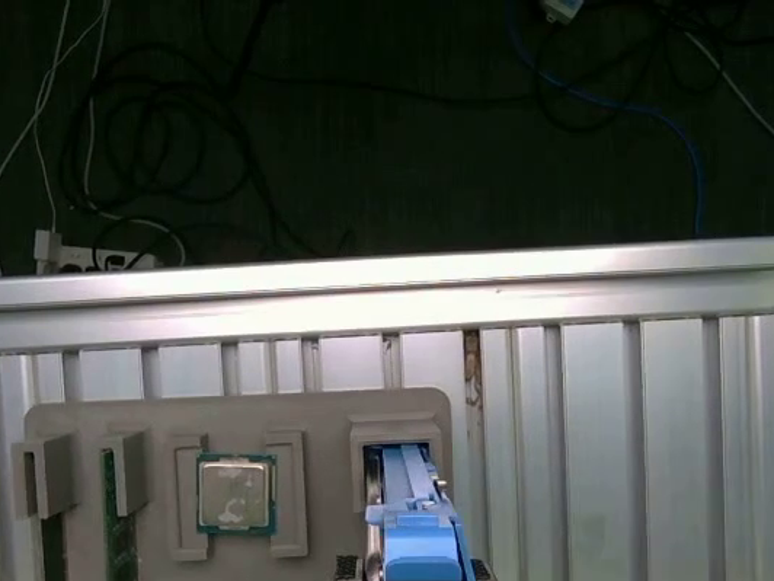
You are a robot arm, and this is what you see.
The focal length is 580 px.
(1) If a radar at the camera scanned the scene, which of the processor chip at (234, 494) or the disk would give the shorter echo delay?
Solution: the disk
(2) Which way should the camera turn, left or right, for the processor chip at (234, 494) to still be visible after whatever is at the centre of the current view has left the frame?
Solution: left
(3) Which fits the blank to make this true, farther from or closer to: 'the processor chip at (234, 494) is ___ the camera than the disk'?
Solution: farther from
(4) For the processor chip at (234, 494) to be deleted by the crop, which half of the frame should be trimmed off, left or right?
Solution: left
